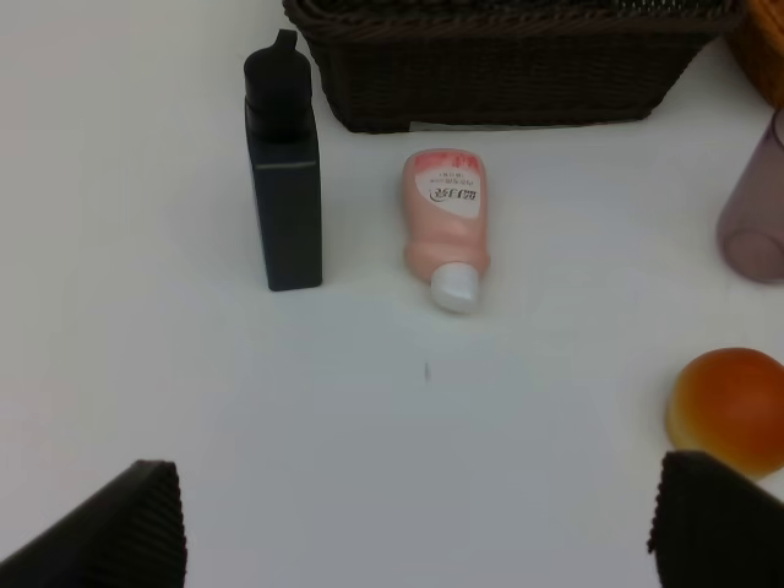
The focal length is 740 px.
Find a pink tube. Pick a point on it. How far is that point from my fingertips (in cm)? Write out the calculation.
Where the fingertips would meet: at (418, 480), depth ≈ 12.4 cm
Pink tube: at (444, 221), depth ≈ 44.7 cm
Forward = object depth − fingertip depth = 44.7 − 12.4 = 32.3 cm
Right of the fingertips ≈ 2.4 cm
Down from the fingertips ≈ -7.7 cm
Total distance = √(forward² + right² + down²) = √(32.3² + 2.4² + (-7.7)²) = 33.3 cm
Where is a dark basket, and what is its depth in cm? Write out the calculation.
Location: (491, 74)
Edges: (319, 66), (686, 66)
Size in the image = 686 − 319 = 367 px
Real size ≈ 24.7 cm
Depth = focal length × real size ÷ size in the image = 740 × 24.7 ÷ 367 = 49.8 cm
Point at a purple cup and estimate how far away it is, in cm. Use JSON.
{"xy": [752, 207], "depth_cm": 45.2}
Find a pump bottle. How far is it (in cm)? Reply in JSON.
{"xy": [284, 183], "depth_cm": 37.5}
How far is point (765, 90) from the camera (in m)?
0.574
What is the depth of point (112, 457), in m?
0.380
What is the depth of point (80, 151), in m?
0.500
